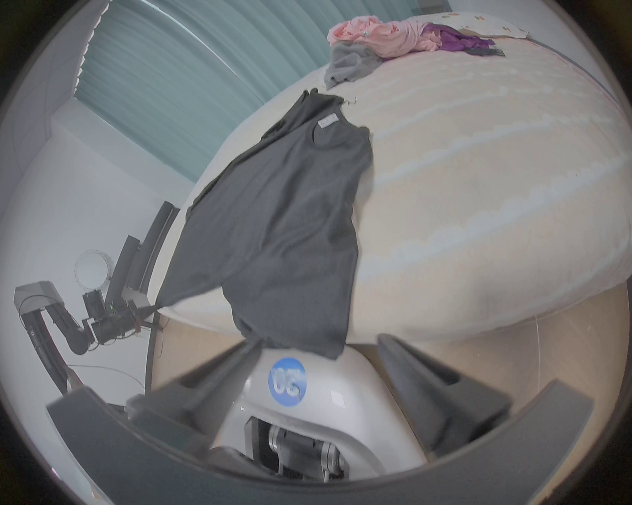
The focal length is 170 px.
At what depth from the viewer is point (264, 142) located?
0.348m

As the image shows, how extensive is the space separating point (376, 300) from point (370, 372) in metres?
0.217

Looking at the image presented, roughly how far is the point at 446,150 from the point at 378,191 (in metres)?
0.076

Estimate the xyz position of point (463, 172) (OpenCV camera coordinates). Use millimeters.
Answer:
(116, -63, 100)

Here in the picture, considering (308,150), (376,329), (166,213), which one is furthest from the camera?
(166,213)

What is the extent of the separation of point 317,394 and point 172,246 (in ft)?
2.317

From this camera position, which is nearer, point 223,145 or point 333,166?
point 333,166

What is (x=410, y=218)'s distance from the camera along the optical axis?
0.114 m

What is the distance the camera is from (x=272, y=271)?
0.513ft

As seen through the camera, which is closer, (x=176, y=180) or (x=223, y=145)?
(x=223, y=145)

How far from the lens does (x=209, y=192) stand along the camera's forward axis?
1.556 ft

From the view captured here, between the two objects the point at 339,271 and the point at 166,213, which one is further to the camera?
the point at 166,213

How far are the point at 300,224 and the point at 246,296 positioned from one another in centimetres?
9.6

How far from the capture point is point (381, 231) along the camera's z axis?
124mm

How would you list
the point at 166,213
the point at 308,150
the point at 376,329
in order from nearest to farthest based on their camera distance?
the point at 376,329 → the point at 308,150 → the point at 166,213

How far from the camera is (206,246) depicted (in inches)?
11.54

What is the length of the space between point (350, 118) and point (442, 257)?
245 millimetres

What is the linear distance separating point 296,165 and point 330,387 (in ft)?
1.113

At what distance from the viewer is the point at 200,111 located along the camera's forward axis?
124.0cm

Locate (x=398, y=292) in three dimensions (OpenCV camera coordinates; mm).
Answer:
(55, 27, 106)

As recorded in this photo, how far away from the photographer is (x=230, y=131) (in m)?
1.497

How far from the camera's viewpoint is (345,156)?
177 millimetres

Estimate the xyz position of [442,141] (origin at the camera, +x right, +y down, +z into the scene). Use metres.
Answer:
(0.119, -0.104, 0.119)
